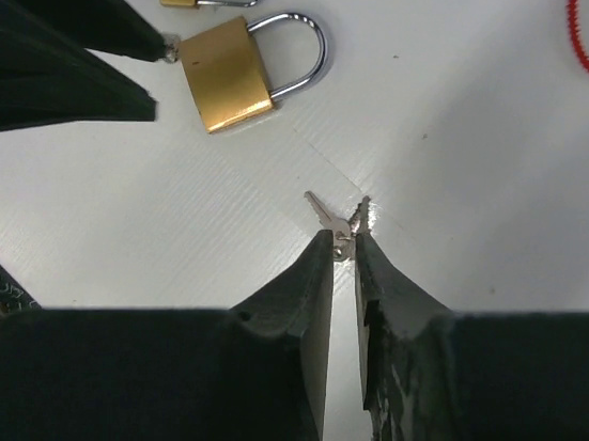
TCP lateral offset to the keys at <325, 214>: 1.4cm left
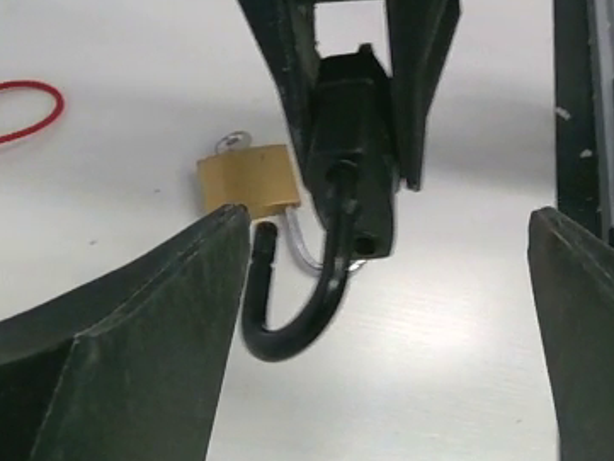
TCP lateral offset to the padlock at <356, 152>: 0.9cm left
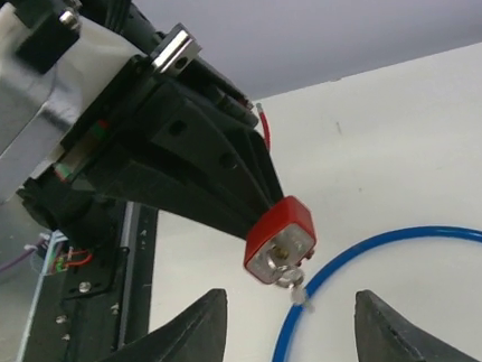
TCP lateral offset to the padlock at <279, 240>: 0.5cm left
